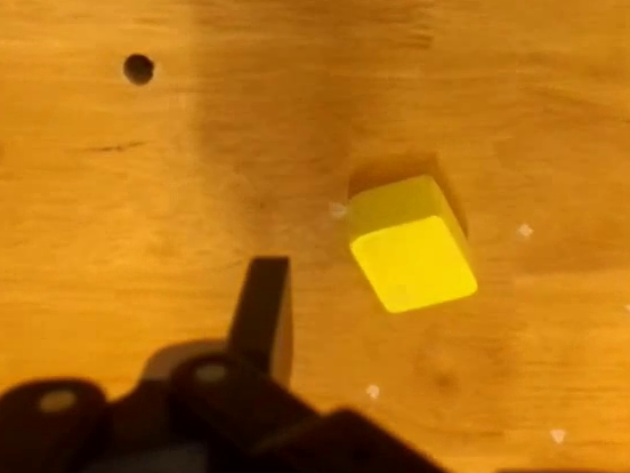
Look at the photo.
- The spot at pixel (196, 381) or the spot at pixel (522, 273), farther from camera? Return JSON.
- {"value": "spot at pixel (522, 273)"}
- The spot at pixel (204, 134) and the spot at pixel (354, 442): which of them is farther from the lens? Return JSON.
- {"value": "spot at pixel (204, 134)"}
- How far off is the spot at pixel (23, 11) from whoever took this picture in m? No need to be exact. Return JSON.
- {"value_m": 0.25}
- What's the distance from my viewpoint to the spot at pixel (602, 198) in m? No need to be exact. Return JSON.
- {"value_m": 0.27}
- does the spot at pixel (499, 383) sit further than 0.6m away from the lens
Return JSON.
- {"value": false}
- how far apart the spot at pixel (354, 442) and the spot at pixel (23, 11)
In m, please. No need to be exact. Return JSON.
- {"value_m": 0.20}
